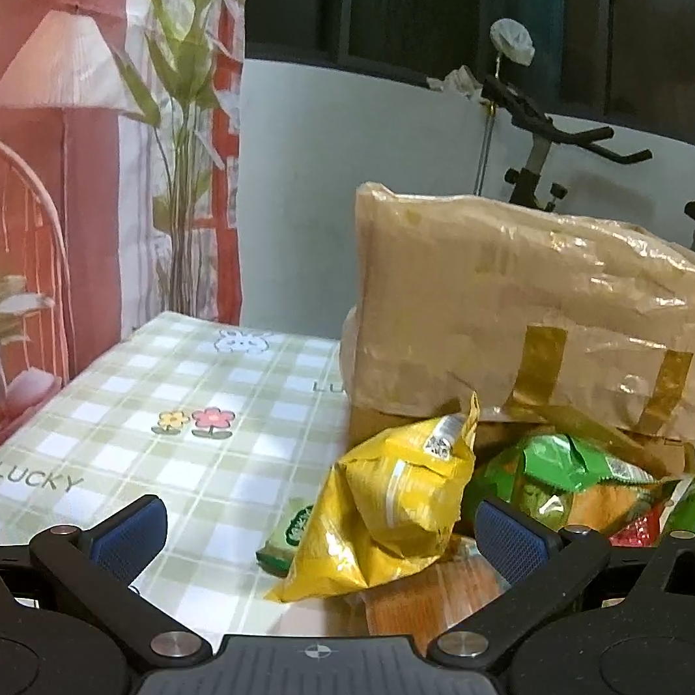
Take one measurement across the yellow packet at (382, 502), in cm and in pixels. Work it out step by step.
Actual size ≈ 7.3 cm
Endpoints: (328, 475), (450, 536)
Apparent size = √((450 - 328)² + (536 - 475)²) = 136 px
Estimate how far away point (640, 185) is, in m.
1.210
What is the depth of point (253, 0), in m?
1.117
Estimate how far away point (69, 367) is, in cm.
56.0
